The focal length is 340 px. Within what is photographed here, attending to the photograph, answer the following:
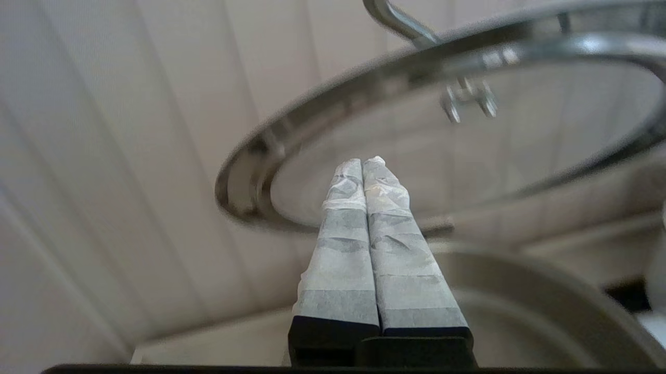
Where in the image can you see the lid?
(468, 155)

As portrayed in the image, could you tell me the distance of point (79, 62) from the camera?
303 mm

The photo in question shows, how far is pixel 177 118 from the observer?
1.122 feet

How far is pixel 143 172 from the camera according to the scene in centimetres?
36.4

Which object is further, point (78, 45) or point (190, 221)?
point (190, 221)

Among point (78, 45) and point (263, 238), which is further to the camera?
point (263, 238)

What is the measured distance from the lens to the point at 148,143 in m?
0.350

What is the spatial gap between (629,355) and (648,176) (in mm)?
313

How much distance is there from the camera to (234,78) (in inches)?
13.06

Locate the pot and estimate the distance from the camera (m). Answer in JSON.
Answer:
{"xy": [521, 291], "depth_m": 0.356}

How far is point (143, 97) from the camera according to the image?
1.071 feet

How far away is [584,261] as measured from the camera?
455 millimetres

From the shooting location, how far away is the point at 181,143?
355 mm

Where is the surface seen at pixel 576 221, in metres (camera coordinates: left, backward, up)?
(-0.358, -0.494, -0.044)

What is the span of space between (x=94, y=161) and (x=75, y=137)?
0.028m

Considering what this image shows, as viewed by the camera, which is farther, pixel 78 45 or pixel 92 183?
pixel 92 183

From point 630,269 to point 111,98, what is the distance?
64.0 cm

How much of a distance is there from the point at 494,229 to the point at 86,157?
1.669 ft

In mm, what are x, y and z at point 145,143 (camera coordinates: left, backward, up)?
(195, -349, 50)
